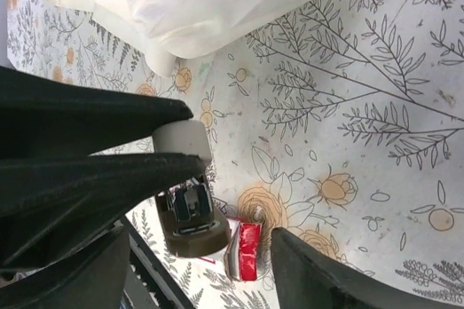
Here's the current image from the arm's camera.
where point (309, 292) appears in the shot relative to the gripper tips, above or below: below
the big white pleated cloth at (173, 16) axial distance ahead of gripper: 11.3 cm
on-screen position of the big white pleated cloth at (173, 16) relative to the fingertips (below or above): above
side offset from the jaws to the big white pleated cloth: left by 1.5 cm
